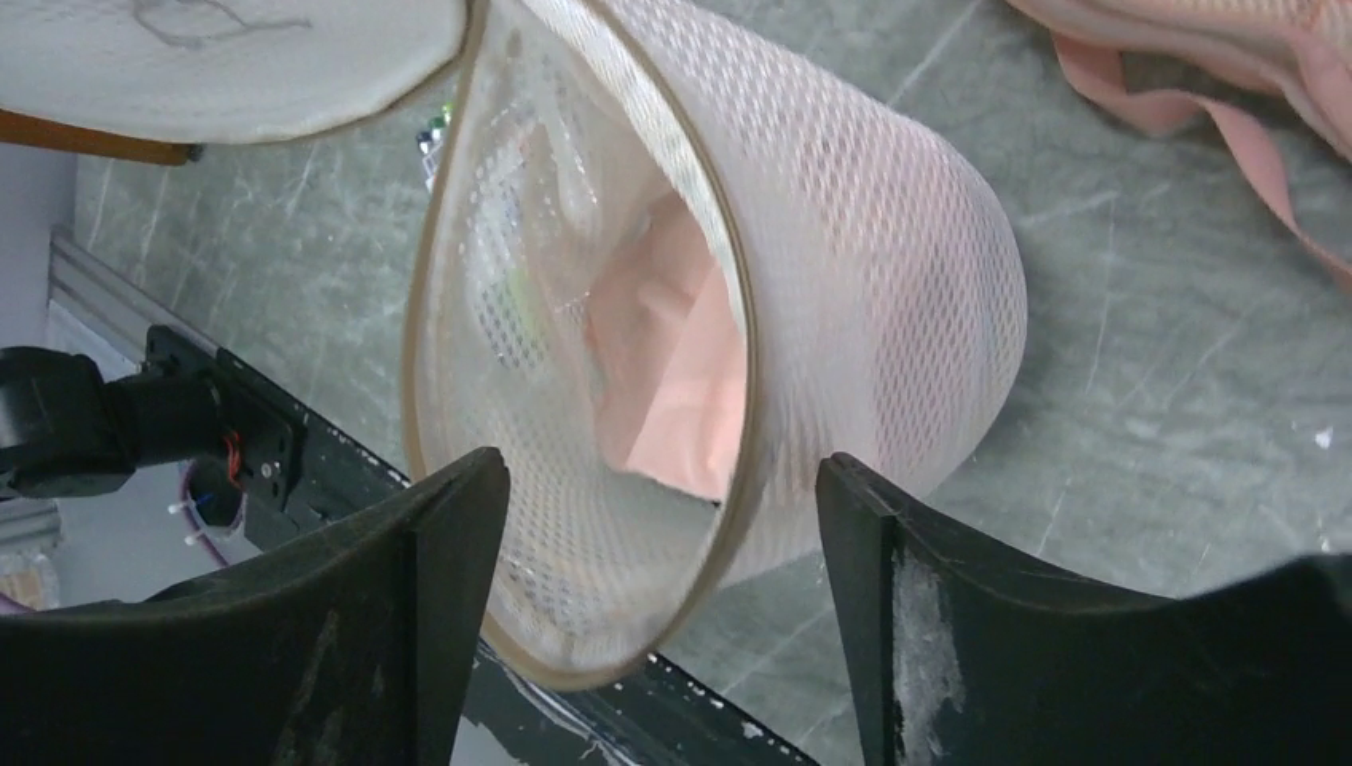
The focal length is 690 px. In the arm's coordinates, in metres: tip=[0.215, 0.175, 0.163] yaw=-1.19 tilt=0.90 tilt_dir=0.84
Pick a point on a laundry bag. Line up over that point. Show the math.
Laundry bag: at (786, 319)
Where the gripper would land: (863, 393)
Offset right in the image ≈ 0.031 m (measured parallel to the ground, though from here the point appears left of the landing spot)
Offset up in the image ≈ 0.032 m
Image right, in the arm's axes = (cos(yaw), sin(yaw)) = (cos(-1.19), sin(-1.19)) = (0.372, -0.928)
Image up, in the arm's axes = (-sin(yaw), cos(yaw)) = (0.928, 0.372)
Move = offset right × image right + offset up × image up = 0.031 × (0.372, -0.928) + 0.032 × (0.928, 0.372) = (0.041, -0.017) m
New position = tip + move = (0.215, 0.175) + (0.041, -0.017) = (0.256, 0.158) m
Length of the move = √(0.041² + (-0.017)²) = 0.044 m
Lined up before the move (within 0.02 m)? 0.044 ≥ 0.02, so no
